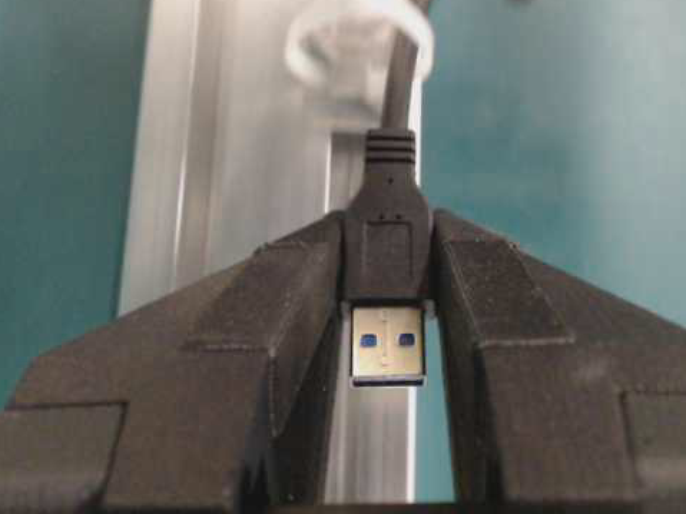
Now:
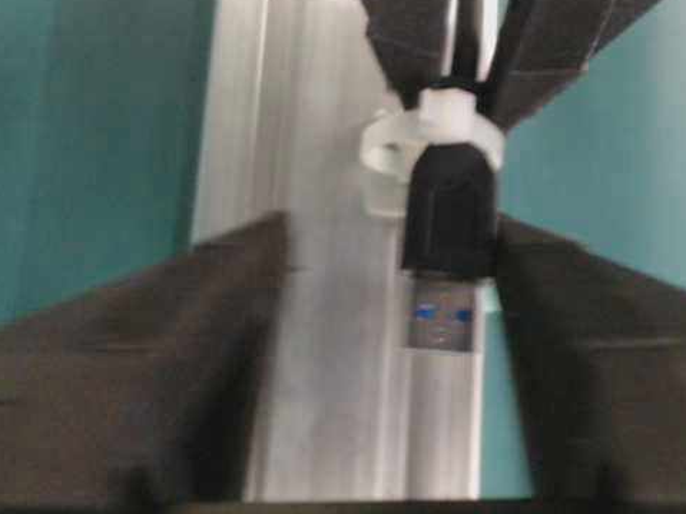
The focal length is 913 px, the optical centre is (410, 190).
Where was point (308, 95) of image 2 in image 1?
out of view
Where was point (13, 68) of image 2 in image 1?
out of view
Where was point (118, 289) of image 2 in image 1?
on the gripper
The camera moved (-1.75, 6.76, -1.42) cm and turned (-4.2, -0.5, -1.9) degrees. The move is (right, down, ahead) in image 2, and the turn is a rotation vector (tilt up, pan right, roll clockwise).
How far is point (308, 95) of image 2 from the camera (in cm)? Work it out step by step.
Same point in image 1: out of view, so can't triangulate
Depth ~ 19.0 cm
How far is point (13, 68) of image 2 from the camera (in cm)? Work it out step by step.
Same point in image 1: out of view, so can't triangulate
Depth ~ 21.5 cm
